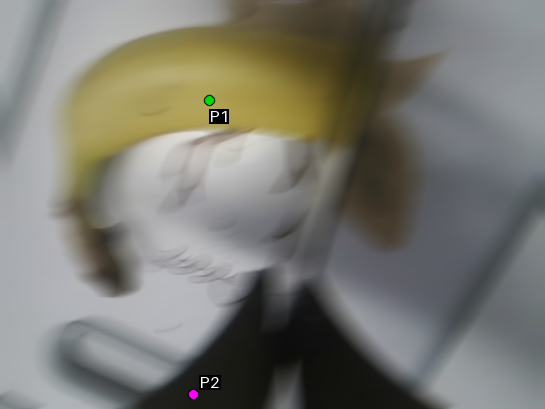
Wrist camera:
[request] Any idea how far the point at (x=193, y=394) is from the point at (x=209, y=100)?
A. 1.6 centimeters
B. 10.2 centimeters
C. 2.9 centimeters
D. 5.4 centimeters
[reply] B. 10.2 centimeters
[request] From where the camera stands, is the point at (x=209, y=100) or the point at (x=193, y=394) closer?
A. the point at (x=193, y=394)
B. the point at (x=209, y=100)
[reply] A. the point at (x=193, y=394)
